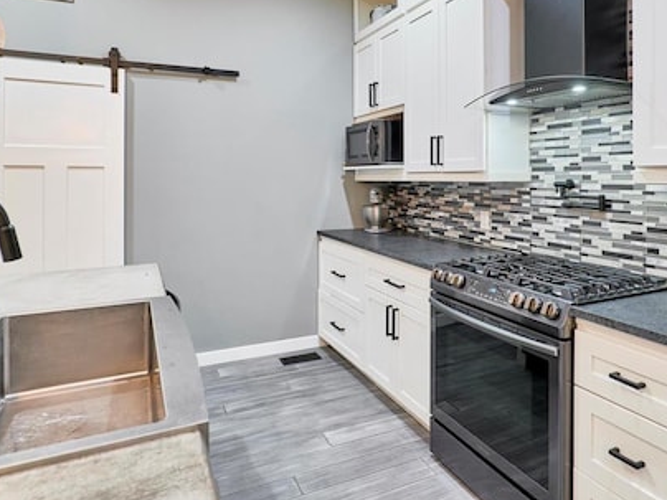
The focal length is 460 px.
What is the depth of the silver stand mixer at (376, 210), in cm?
367.0
